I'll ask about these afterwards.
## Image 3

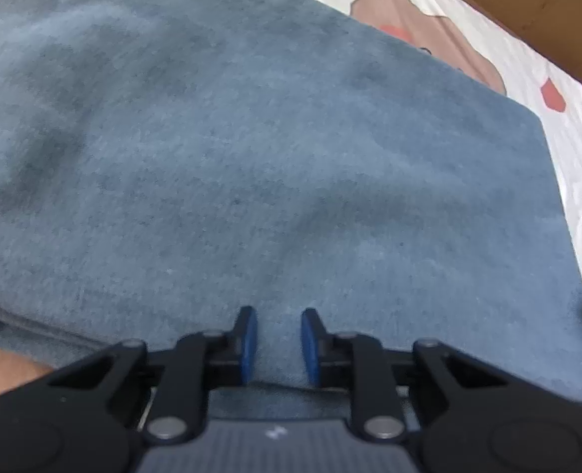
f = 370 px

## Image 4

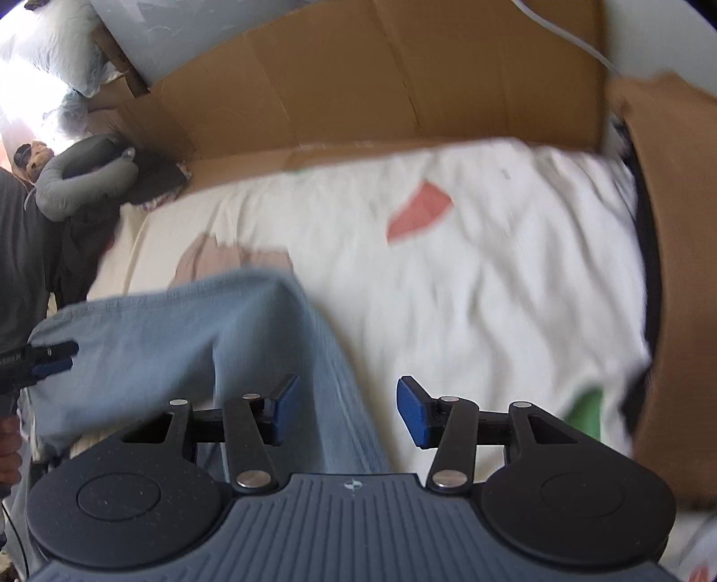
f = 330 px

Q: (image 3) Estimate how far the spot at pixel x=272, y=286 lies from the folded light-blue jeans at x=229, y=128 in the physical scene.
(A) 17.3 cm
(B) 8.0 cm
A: B
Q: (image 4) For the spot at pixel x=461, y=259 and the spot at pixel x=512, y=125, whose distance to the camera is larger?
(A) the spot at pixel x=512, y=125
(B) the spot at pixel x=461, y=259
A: A
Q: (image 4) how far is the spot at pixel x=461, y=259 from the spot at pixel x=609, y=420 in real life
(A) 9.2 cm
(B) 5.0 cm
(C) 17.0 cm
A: C
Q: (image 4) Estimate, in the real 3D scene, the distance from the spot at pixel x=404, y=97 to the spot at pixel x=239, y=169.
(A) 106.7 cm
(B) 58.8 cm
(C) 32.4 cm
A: C
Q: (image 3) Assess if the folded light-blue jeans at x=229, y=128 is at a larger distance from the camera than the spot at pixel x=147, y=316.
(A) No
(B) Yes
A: B
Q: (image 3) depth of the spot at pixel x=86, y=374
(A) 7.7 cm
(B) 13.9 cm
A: A
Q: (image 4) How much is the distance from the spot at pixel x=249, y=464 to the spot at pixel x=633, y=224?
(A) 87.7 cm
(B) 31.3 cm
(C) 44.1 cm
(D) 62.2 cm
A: B
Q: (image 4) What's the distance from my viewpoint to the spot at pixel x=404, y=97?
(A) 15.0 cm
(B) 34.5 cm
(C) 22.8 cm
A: B
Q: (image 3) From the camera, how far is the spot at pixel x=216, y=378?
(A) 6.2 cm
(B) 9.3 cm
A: B
